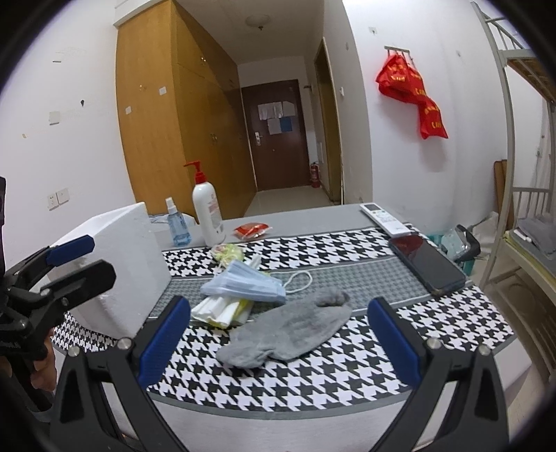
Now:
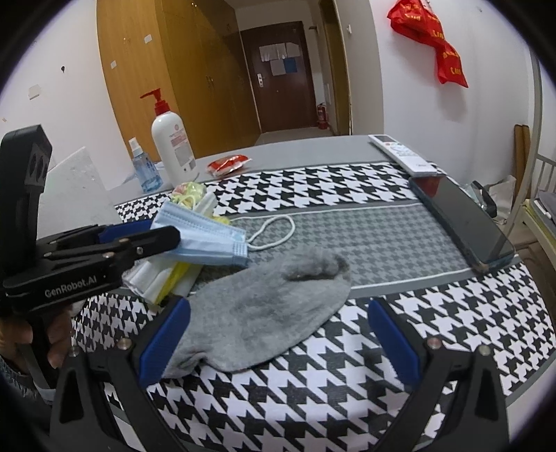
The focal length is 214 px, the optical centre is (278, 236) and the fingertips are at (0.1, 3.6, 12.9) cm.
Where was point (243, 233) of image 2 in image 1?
[280, 282]
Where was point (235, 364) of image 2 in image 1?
[291, 355]
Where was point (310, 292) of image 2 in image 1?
[330, 312]
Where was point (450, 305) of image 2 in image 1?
[415, 316]
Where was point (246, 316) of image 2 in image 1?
[293, 328]
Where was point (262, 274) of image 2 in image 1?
[301, 304]
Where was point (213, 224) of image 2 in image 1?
[263, 276]
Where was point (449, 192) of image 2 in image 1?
[417, 246]
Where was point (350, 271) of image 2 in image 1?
[350, 302]
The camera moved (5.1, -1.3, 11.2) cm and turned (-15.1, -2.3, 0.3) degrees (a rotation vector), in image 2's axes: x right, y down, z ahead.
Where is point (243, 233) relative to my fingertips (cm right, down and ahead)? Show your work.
Same point in image 1: (280, 282)
Lens distortion: small
Corrected for the turn = (280, 282) rotated by (15.1, 2.3, -0.3) degrees = (289, 225)
Shift in x = 289 − 243 = 46 px
Pixels from centre = 289 − 278 = 11 px
Depth = (focal length × move right − pixels from centre × move ahead) / shift = (214 × 5.1 − 11 × 11.2) / 46 = (1091.4 − 123.2) / 46 = 968.2 / 46 = 21.0 cm
Right of the camera = (x − centre x) × depth / focal length = (243 − 278) × 21.0 / 214 = -3.4 cm
Down from the camera = (y − centre y) × depth / focal length = (233 − 236) × 21.0 / 214 = -0.3 cm
Offset = (right, down, depth) − fingertips = (-3.4, -0.3, 21.0) − (0.1, 3.6, 12.9) = (-3.5, -3.9, 8.1) cm
Between the fingers? no
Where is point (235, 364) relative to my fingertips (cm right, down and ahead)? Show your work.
Same point in image 1: (291, 355)
Lens distortion: large, but it mostly cancels out here
Corrected for the turn = (291, 355) rotated by (15.1, 2.3, -0.3) degrees = (298, 289)
Shift in y = 289 − 364 = -75 px
Pixels from centre = 289 − 236 = 53 px
Depth = (focal length × move down − pixels from centre × move ahead) / shift = (214 × (-1.3) − 53 × 11.2) / (-75) = (-278.2 − 593.6) / (-75) = -871.8 / (-75) = 11.6 cm
Right of the camera ≈ -2.7 cm
Down from the camera ≈ 8.2 cm
Offset = (right, down, depth) − fingertips = (-2.7, 8.2, 11.6) − (0.1, 3.6, 12.9) = (-2.8, 4.6, -1.3) cm
Between the fingers? no
